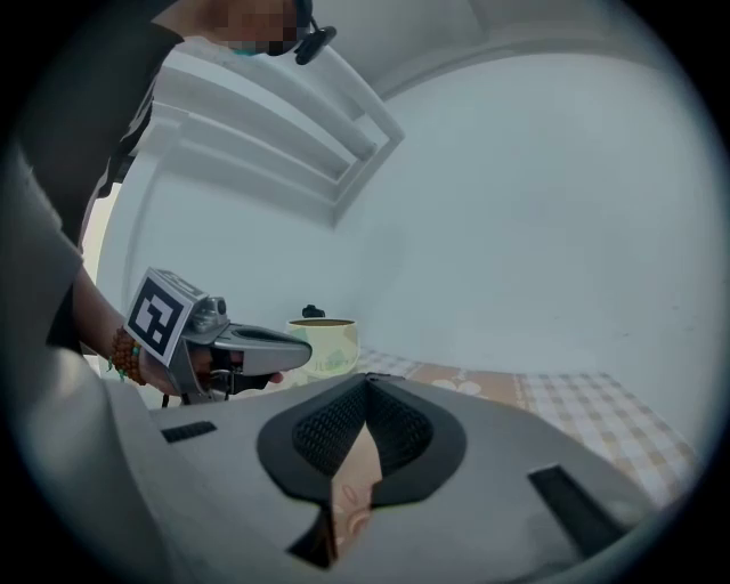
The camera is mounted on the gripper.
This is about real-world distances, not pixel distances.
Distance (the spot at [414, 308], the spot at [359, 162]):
976mm
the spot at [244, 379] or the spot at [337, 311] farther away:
the spot at [337, 311]
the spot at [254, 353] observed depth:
148mm
